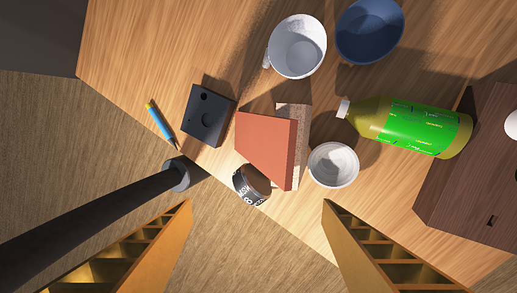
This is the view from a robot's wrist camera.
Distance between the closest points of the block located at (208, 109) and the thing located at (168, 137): 1.8 inches
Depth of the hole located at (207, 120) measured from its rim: 0.3 inches
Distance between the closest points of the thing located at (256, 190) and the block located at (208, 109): 2.7 inches
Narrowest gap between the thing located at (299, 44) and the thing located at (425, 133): 2.5 inches
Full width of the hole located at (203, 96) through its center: 0.7 inches
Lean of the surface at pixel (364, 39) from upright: 90°
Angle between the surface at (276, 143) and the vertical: 41°
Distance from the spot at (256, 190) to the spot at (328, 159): 5.9 inches
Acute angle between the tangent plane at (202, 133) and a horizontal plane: 0°
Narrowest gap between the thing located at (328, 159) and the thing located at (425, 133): 1.0 inches
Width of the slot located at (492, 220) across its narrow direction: 0.3 inches
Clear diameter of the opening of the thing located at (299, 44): 3.5 inches
